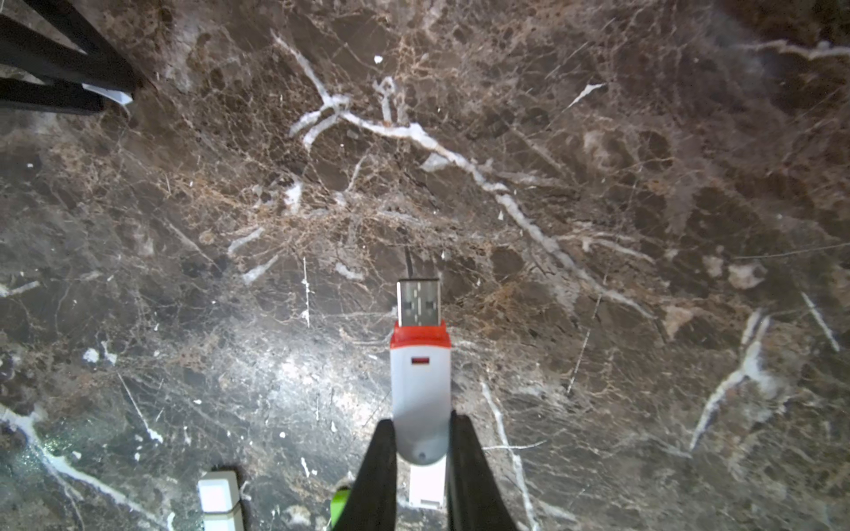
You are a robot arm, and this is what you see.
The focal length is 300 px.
If this scene were split into depth-ordered layers for compositing, would the layer for the small white cap located at (216,485) sit above the layer for the usb drive?

No.

Suppose someone rolled the small white cap located at (216,485) directly at the usb drive. Would it head toward the left or right of the photo?

Right.

A point further along the ray from the small white cap located at (216,485) past the usb drive lies on which side of the usb drive, left or right?

Right.

In a y-up frame laid over the photo, is the y component of the offset vector from the small white cap located at (216,485) toward the usb drive negative or positive?

Positive.

